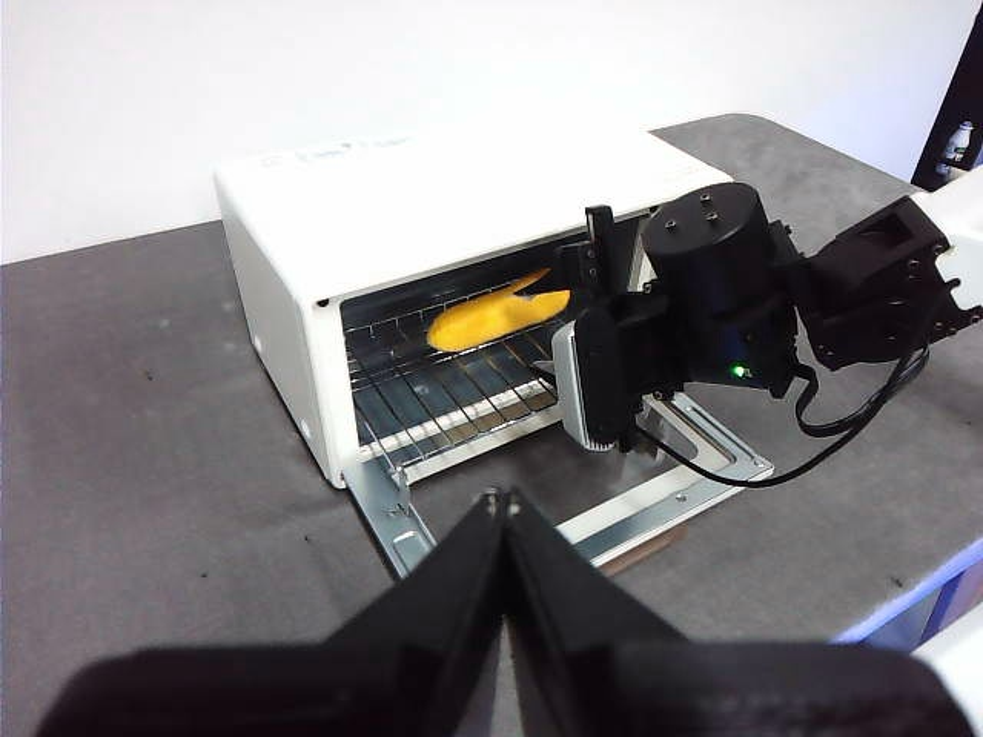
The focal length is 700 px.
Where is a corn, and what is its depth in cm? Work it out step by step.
Position in the image: (492, 317)
Opposite edges: (488, 294), (505, 335)
Span in pixels = √((505 - 488)² + (335 - 294)²) = 44 px
Real span ≈ 3.3 cm
Distance = focal length × real span / span in pixels = 700 × 3.3 / 44 = 52.5 cm
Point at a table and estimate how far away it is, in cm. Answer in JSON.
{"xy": [140, 429], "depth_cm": 59.2}
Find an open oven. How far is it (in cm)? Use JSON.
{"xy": [291, 261], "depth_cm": 43.5}
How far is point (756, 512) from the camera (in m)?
0.55
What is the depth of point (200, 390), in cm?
63.2
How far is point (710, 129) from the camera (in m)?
1.13
